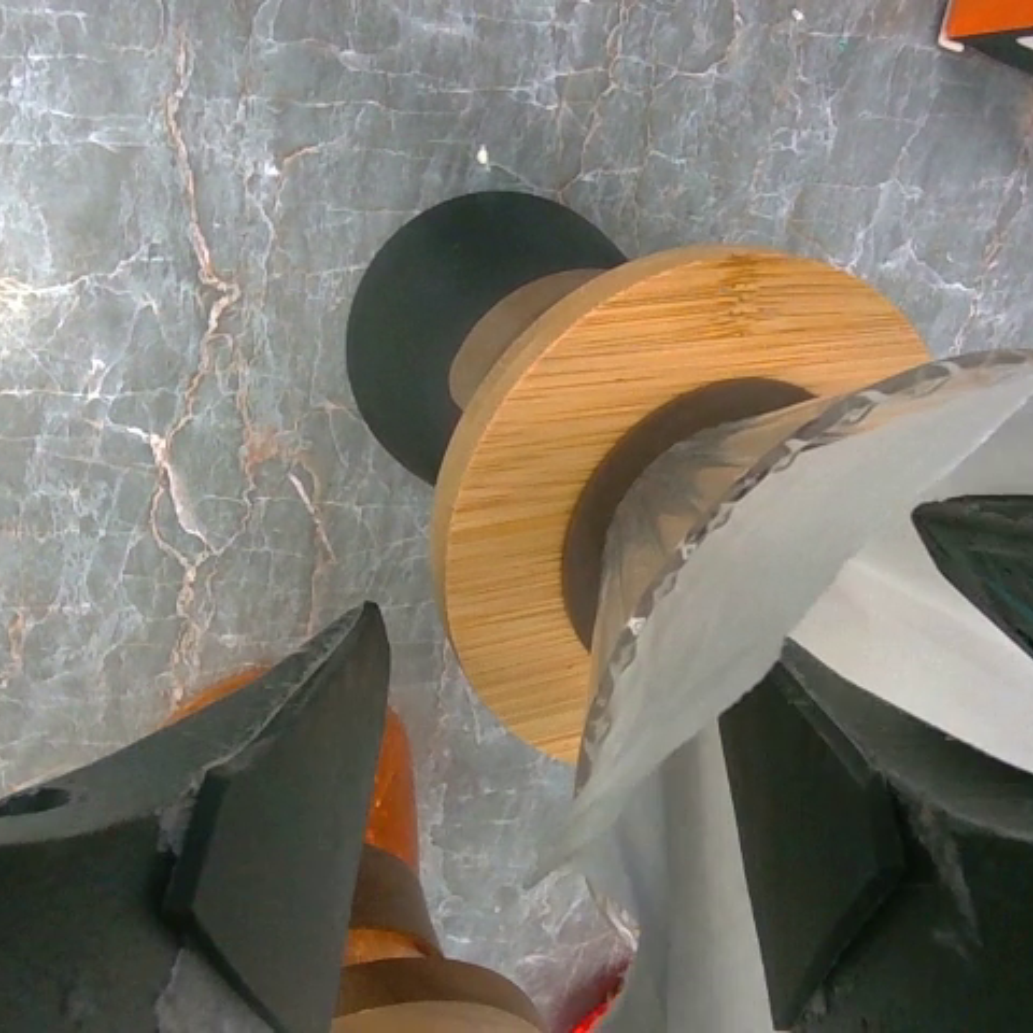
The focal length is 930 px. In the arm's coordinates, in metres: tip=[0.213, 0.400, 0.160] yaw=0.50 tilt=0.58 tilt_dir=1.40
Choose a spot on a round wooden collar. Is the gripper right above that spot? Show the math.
Round wooden collar: pixel (700, 317)
Where the gripper would land: (536, 606)
Error right in the image ≈ 0.027 m
Error up in the image ≈ 0.046 m
Image right, in the arm's axes = (cos(yaw), sin(yaw)) = (cos(0.50), sin(0.50)) = (0.878, 0.479)
Image up, in the arm's axes = (-sin(yaw), cos(yaw)) = (-0.479, 0.878)
Move = error right × image right + error up × image up = 0.027 × (0.878, 0.479) + 0.046 × (-0.479, 0.878) = (0.002, 0.053) m
New position = tip + move = (0.213, 0.400) + (0.002, 0.053) = (0.215, 0.453) m
Distance to move = √(0.002² + 0.053²) = 0.053 m
Lined up (within 0.02 m)? 0.053 ≥ 0.02, so no
